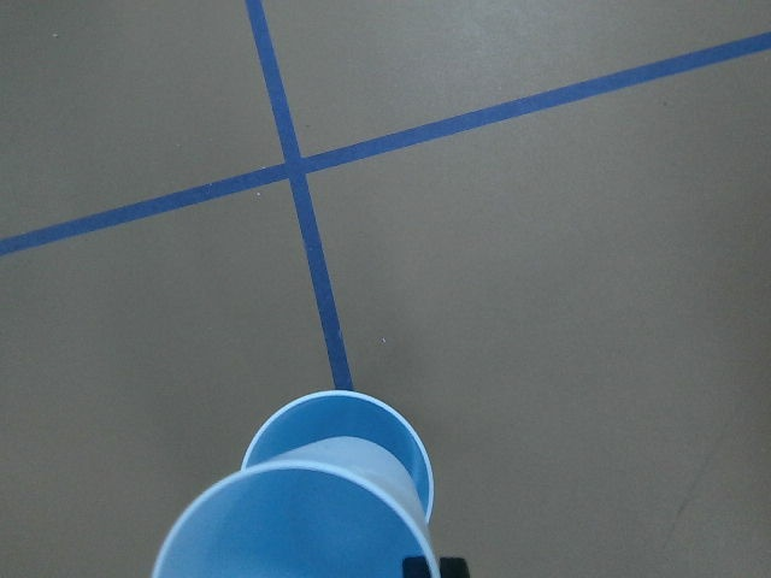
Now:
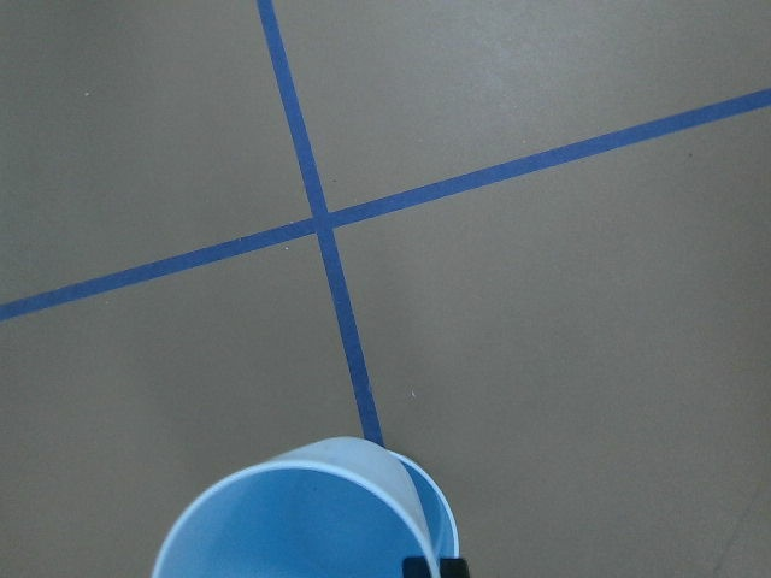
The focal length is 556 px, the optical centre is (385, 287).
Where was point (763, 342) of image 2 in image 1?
[731, 289]
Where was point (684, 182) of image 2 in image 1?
[658, 131]
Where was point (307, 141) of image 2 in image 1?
[281, 85]
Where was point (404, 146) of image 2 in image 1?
[379, 91]
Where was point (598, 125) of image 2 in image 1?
[574, 73]
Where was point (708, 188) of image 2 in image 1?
[682, 137]
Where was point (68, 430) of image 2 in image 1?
[33, 375]
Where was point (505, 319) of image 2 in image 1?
[477, 266]
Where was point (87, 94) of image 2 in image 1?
[54, 35]
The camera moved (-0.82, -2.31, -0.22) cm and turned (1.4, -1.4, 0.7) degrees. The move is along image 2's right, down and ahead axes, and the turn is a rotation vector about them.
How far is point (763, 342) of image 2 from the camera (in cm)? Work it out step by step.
In image 1: (731, 289)
Lens distortion: small
Corrected for the turn = (731, 289) rotated by (-1.4, 1.4, -0.7) degrees = (750, 298)
Shift in y = 298 − 342 = -44 px
Pixels from centre = 298 − 287 = 11 px
Depth = (focal length × move down − pixels from centre × move ahead) / shift = (556 × (-2.31) − 11 × (-0.22)) / (-44) = (-1284.36 − (-2.42)) / (-44) = -1281.94 / (-44) = 29.1 cm
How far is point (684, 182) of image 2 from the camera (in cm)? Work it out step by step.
In image 1: (658, 131)
Lens distortion: small
Corrected for the turn = (658, 131) rotated by (-1.4, 1.4, -0.7) degrees = (671, 140)
Shift in y = 140 − 182 = -42 px
Pixels from centre = 140 − 287 = -147 px
Depth = (focal length × move down − pixels from centre × move ahead) / shift = (556 × (-2.31) − (-147) × (-0.22)) / (-42) = (-1284.36 − 32.34) / (-42) = -1316.7 / (-42) = 31.4 cm
